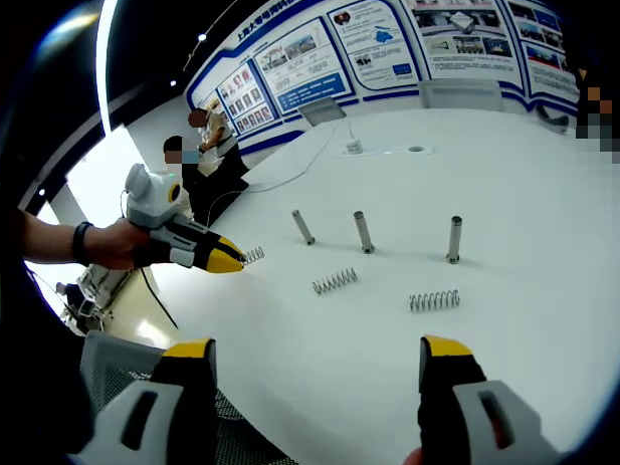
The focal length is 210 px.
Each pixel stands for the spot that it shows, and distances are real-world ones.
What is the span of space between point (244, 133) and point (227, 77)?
109.1 centimetres

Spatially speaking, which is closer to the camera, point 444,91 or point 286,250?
point 286,250

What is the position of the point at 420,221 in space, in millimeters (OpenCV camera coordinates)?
(154, -17, 268)

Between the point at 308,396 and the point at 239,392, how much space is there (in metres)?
0.083

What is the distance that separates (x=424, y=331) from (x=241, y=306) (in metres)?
0.235

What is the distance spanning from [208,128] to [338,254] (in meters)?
2.594

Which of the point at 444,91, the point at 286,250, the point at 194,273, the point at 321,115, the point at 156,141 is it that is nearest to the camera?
the point at 286,250

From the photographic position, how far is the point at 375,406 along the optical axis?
0.125 meters

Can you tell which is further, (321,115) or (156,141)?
(156,141)

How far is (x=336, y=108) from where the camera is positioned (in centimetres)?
161.9

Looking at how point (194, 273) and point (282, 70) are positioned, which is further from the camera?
point (282, 70)

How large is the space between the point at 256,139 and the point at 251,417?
3.710m

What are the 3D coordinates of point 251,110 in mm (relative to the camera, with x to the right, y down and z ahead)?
(-936, -1934, 2878)

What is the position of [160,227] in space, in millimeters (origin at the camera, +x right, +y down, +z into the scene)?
(-191, -9, 222)

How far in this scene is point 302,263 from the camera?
298 mm

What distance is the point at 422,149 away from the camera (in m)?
0.439

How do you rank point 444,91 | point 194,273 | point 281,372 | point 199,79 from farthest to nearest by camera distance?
1. point 199,79
2. point 444,91
3. point 194,273
4. point 281,372

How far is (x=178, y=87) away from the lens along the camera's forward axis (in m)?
3.204

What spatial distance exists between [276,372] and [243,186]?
624mm

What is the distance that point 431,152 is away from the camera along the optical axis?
413 millimetres

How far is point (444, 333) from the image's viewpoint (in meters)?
0.147

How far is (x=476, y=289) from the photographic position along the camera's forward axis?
0.160m

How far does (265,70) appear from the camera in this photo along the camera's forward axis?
7.235 feet
